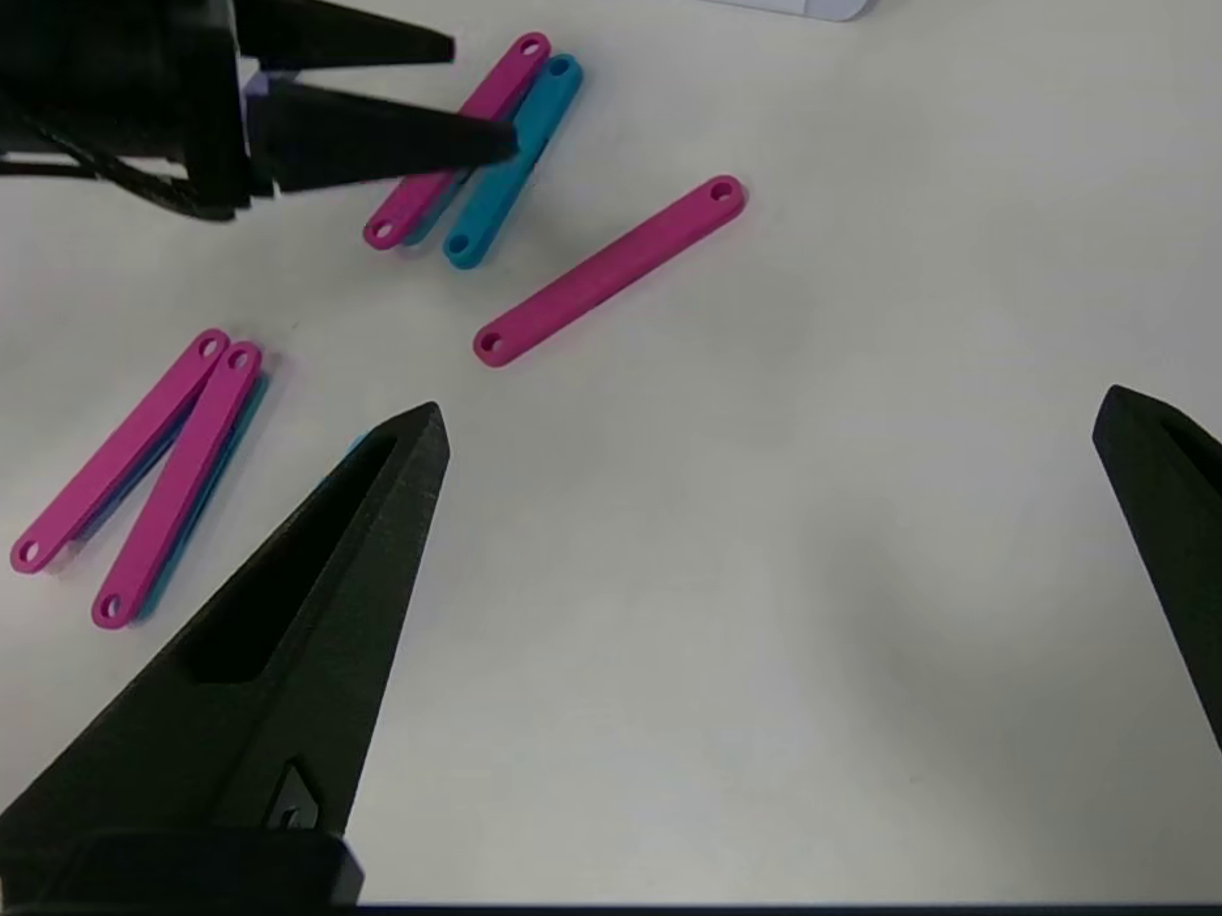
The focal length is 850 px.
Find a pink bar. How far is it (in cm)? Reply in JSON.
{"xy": [715, 201], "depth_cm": 34.5}
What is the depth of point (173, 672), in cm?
7.9
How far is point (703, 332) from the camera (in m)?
0.332
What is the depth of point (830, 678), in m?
0.271
